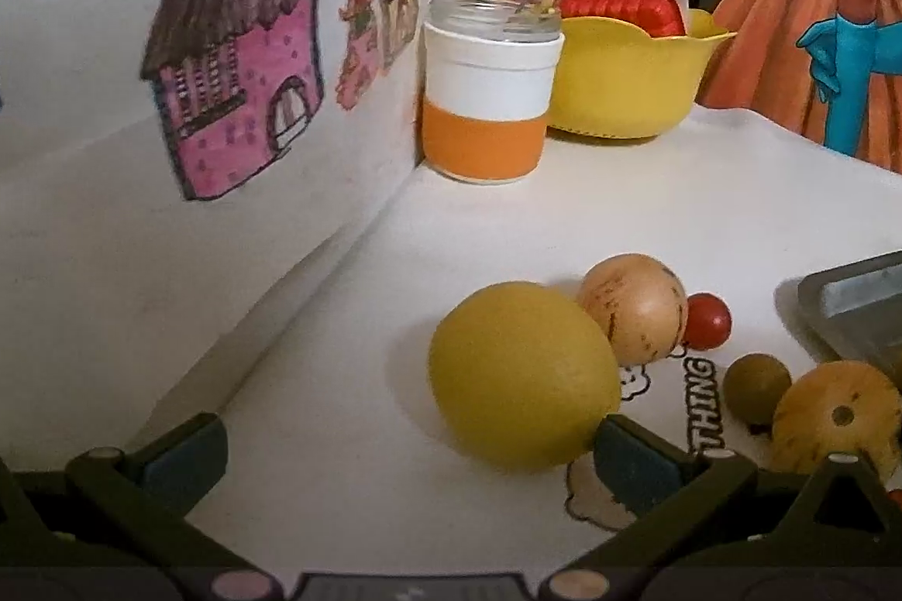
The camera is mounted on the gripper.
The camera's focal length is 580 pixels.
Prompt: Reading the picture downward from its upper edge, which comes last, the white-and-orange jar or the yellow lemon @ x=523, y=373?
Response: the yellow lemon

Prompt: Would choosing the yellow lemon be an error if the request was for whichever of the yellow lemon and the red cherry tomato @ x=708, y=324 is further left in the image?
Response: no

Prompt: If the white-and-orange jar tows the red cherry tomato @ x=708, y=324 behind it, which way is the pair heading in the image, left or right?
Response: left

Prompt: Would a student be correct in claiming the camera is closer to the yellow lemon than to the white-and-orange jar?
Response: yes

